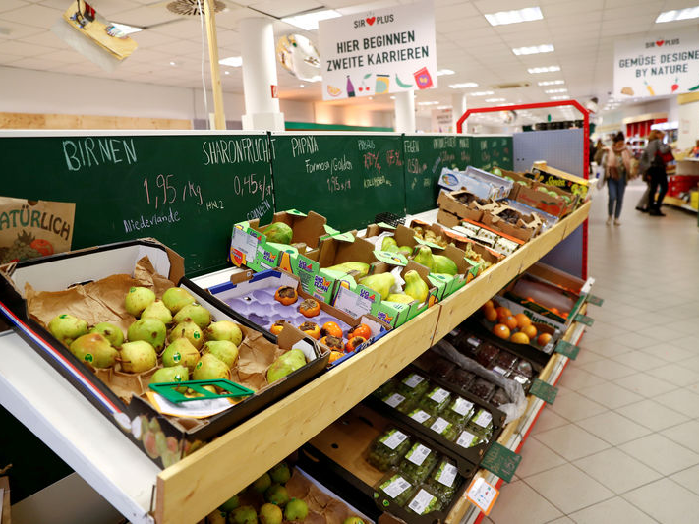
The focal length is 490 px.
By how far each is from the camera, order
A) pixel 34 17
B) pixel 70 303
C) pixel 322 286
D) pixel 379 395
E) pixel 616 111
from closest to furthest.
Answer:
pixel 70 303
pixel 322 286
pixel 379 395
pixel 34 17
pixel 616 111

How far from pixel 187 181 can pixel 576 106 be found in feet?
13.9

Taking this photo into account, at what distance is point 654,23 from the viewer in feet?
28.3

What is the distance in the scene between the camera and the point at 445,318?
5.96ft

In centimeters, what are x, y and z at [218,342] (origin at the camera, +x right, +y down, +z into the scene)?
(-32, 20, 122)

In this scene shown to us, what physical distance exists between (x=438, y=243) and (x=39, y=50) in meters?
8.93

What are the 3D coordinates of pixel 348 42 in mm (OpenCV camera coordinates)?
(-10, -1945, 4371)

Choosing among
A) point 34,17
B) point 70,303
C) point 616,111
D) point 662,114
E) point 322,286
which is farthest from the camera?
point 616,111

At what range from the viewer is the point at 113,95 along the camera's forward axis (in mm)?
11832

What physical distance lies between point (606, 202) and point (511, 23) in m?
8.38

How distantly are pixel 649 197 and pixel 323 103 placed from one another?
1155 cm

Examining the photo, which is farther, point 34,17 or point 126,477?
point 34,17

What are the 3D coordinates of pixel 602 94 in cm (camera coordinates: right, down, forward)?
(1003, -664, 1971)

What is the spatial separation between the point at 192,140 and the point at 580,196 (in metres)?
3.58

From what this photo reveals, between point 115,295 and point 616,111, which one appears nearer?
point 115,295

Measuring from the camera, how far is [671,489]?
240cm

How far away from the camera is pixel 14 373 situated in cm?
107

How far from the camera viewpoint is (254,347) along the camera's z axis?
1279 millimetres

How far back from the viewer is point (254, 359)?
1.27 meters

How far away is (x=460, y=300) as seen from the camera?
1911 mm

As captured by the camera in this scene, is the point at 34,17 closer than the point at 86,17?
No

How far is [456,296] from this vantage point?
6.15 ft

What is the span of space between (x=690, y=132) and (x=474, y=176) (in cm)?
1187
